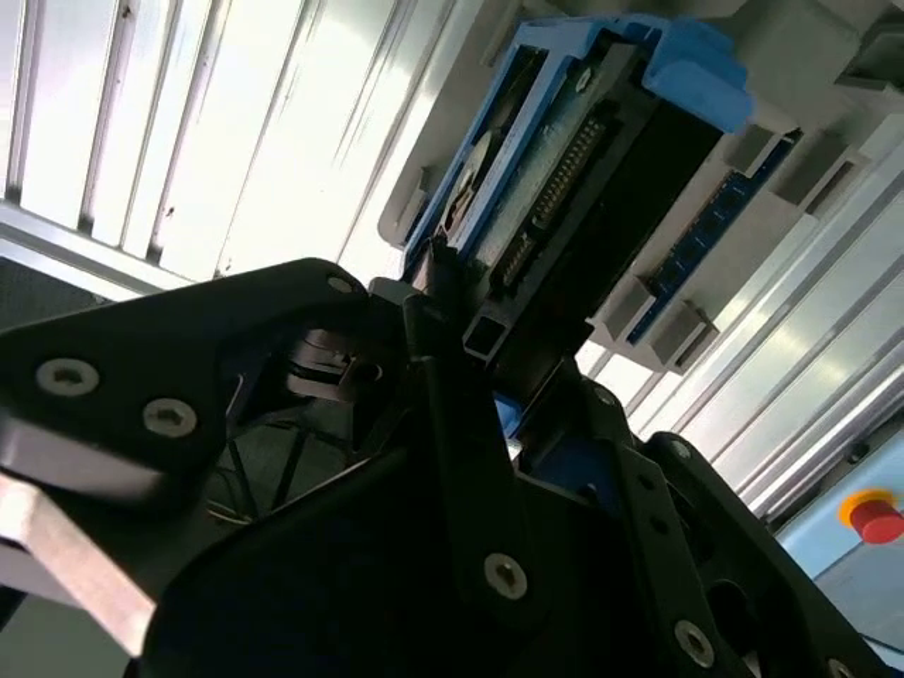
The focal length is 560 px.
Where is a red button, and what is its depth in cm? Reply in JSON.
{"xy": [877, 521], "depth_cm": 36.5}
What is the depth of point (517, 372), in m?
0.12
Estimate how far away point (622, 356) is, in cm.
36.8
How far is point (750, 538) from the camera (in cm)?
9.8
